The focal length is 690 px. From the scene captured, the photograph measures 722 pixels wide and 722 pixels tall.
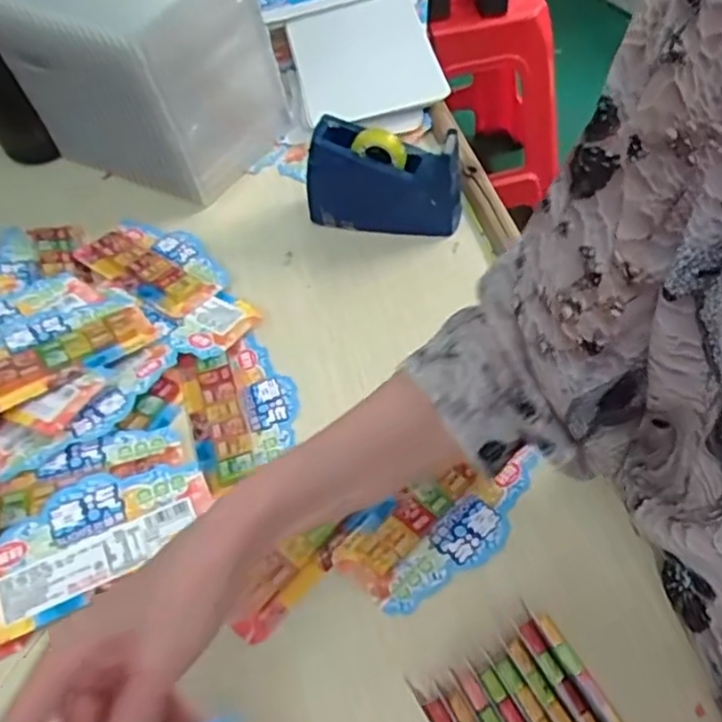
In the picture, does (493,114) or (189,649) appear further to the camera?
(493,114)

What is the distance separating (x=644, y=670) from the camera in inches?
14.89

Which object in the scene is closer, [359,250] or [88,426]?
[88,426]

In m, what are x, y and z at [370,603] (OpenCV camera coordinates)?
(0.008, 0.149, 0.433)

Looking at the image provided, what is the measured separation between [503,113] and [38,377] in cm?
136.9

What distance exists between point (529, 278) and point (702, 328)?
3.87 inches

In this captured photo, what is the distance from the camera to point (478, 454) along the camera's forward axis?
15.39 inches

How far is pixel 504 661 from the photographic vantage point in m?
0.370

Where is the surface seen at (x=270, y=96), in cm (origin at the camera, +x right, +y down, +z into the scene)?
(-9.0, -26.9, 71.5)

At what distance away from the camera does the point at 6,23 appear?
0.633m

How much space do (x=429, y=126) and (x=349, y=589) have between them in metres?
0.484

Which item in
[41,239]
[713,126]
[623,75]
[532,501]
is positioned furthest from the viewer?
[41,239]

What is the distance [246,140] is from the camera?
27.96 inches

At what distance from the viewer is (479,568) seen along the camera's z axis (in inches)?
17.18

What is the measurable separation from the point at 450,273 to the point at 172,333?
23.7 centimetres

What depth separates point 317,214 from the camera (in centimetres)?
65.0

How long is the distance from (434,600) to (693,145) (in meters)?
0.303

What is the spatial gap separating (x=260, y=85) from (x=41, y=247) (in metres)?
0.256

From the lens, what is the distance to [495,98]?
5.225ft

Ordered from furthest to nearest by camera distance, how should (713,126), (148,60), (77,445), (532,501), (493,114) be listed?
(493,114), (148,60), (77,445), (532,501), (713,126)

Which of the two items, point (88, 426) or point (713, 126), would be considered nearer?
point (713, 126)

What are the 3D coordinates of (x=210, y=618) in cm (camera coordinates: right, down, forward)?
(-7.0, 12.2, 34.4)

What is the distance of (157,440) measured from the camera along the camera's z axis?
520mm
